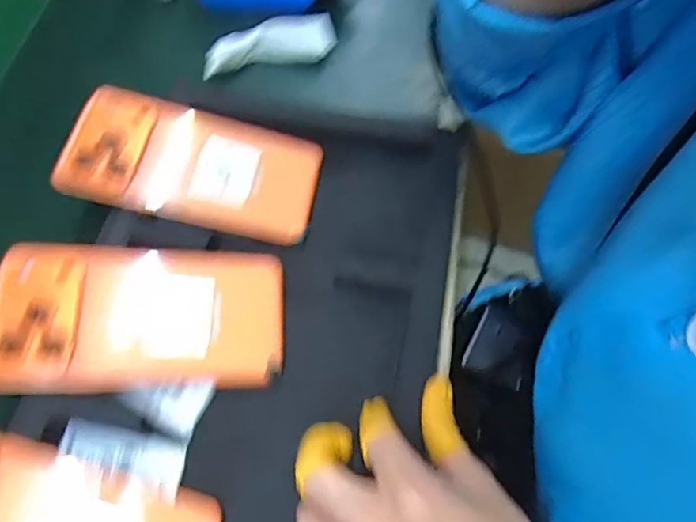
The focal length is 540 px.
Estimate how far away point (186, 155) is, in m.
0.357
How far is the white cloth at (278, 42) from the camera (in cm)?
46.1
